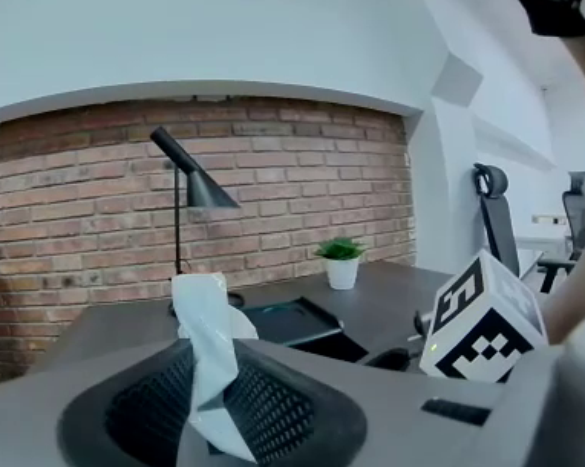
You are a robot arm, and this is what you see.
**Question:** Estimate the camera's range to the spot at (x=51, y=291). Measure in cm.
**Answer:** 48.6 cm

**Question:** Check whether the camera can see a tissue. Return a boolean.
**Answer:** true

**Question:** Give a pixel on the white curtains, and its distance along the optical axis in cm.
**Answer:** not visible

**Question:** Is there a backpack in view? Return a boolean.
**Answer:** false

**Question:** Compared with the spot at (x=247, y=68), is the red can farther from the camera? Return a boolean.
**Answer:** not in the image

